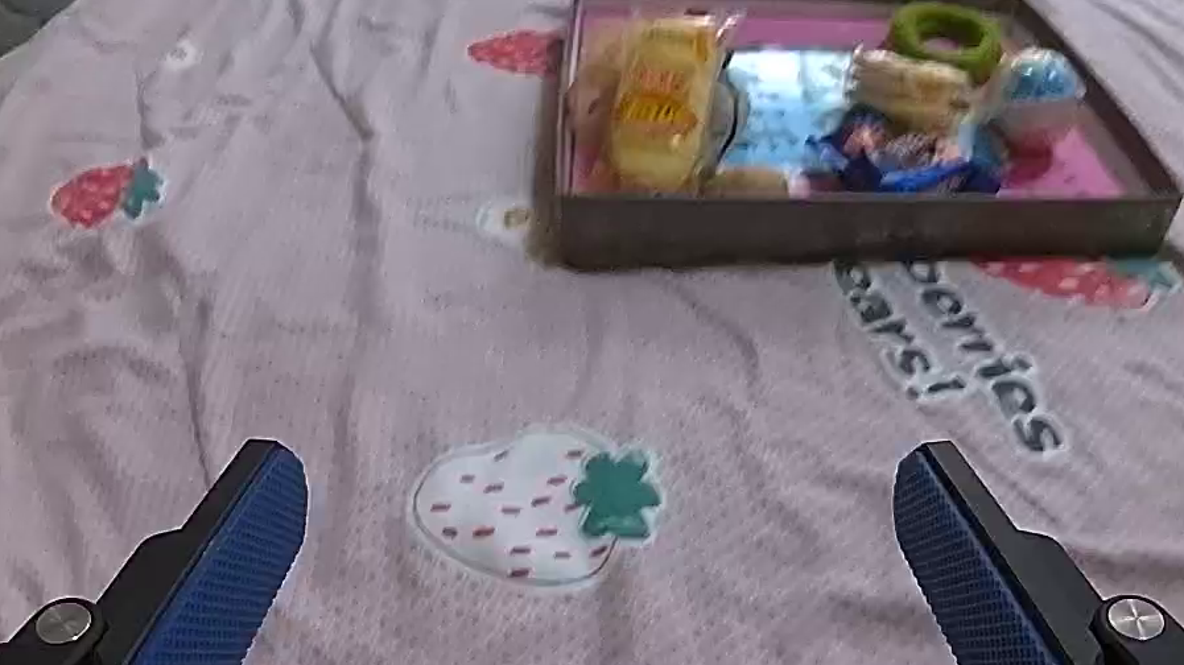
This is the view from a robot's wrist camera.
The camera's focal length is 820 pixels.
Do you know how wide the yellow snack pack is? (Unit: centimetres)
4.1 cm

